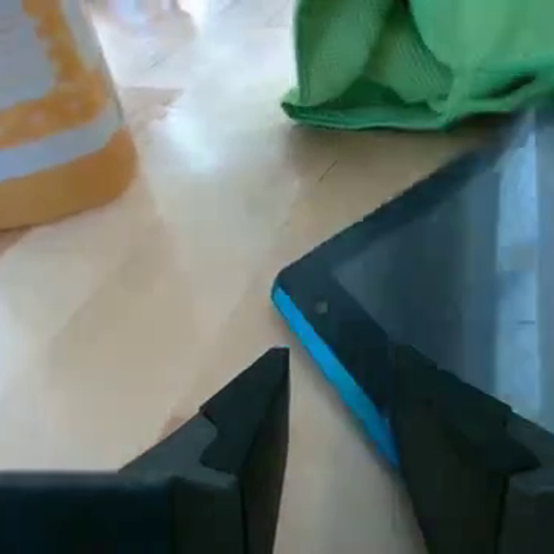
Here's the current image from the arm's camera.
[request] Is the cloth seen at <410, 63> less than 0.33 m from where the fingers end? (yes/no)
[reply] yes
